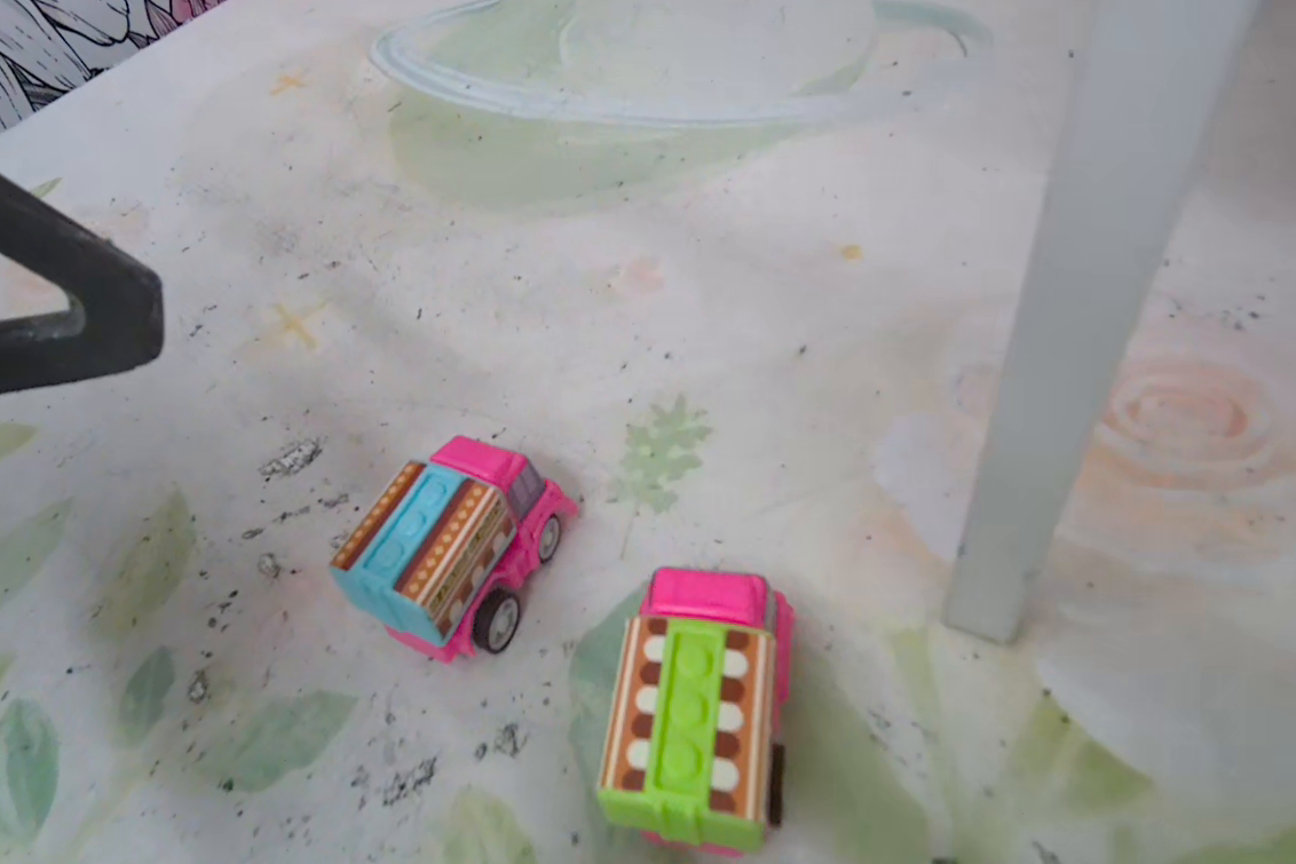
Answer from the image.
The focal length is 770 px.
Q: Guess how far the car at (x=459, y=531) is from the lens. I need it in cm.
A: 15.0 cm.
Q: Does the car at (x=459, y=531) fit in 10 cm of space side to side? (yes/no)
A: Yes.
